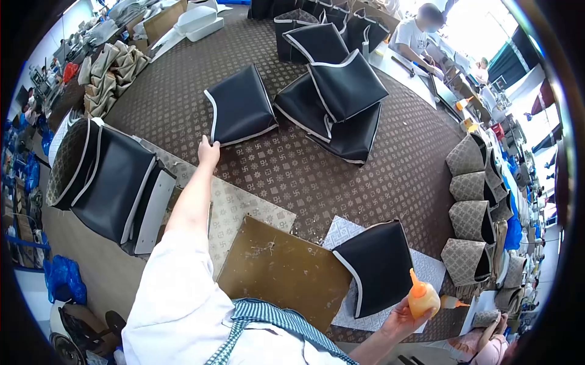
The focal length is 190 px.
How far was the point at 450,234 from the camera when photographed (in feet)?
2.035

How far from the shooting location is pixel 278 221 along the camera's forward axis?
576 mm

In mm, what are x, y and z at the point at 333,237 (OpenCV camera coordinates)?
(156, 181, 579)

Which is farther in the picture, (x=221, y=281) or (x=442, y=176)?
(x=442, y=176)

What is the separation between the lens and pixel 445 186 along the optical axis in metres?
0.697

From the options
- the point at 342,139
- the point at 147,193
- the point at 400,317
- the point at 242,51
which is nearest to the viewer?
the point at 400,317

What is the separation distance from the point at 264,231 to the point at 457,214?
870 mm

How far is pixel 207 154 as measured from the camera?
1.634ft

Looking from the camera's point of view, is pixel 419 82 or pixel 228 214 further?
pixel 419 82

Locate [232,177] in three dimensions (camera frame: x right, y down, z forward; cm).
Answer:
(-17.6, -1.5, 60.3)

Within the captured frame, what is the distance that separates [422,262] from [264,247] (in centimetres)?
65.7

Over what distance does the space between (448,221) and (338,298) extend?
672 millimetres

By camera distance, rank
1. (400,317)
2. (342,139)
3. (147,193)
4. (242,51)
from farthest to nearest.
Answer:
(242,51), (342,139), (147,193), (400,317)

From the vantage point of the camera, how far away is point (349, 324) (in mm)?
481

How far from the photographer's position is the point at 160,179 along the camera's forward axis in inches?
18.73

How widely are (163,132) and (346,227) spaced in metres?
0.799

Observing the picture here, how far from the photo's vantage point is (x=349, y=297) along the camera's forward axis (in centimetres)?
51.8

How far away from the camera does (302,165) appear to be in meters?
0.641

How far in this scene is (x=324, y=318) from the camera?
1.573 feet

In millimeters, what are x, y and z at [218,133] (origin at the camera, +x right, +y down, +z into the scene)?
(-235, -172, 609)

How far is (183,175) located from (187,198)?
295 mm

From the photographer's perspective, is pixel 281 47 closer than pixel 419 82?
Yes

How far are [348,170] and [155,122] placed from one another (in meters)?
0.835
